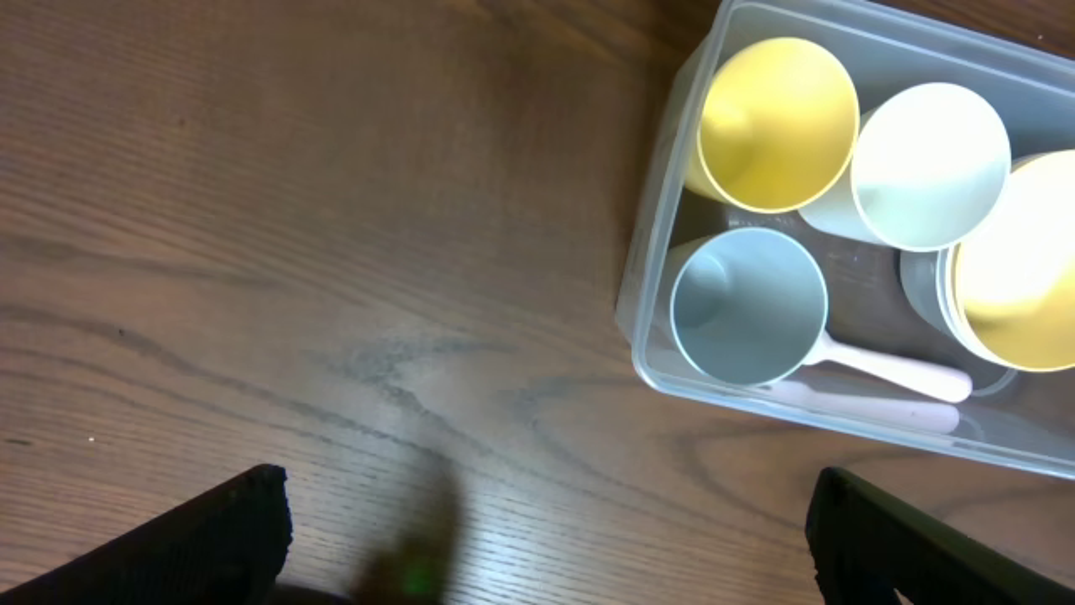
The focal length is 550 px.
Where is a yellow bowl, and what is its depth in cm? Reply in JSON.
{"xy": [1013, 278], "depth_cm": 33.4}
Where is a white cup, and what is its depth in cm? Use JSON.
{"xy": [912, 195], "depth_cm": 26.9}
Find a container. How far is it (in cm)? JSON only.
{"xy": [901, 51], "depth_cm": 24.9}
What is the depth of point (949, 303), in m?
0.295
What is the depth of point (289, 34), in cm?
30.4
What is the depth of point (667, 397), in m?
0.351
